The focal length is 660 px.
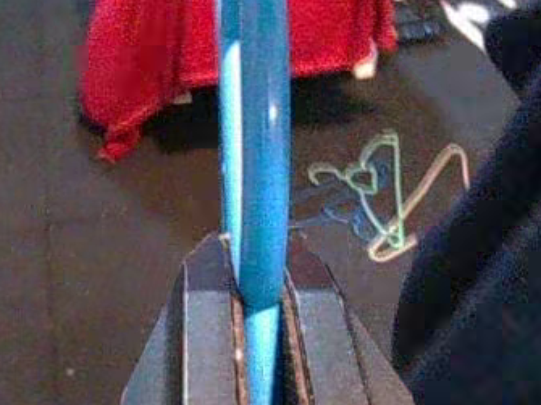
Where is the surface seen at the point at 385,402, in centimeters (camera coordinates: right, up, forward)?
(1.2, -2.2, 7.5)

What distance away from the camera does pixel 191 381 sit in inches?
2.82

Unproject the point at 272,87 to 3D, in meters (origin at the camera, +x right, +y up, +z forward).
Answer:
(0.000, 0.013, 0.072)

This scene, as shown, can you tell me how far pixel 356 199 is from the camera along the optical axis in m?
1.302

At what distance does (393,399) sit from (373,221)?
119.7 centimetres

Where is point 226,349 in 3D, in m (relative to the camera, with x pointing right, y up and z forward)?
(-0.005, -0.017, 0.076)

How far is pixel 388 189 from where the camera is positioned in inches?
52.14

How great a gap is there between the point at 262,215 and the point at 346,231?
1.173 meters

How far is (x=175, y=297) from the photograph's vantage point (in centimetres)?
8.4

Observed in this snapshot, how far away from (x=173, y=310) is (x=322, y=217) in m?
1.187

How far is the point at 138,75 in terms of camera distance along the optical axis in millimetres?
1271

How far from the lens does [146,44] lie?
1231 mm

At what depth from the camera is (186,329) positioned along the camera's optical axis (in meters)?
0.076

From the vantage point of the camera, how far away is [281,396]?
0.256 ft

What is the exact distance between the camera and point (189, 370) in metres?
0.072
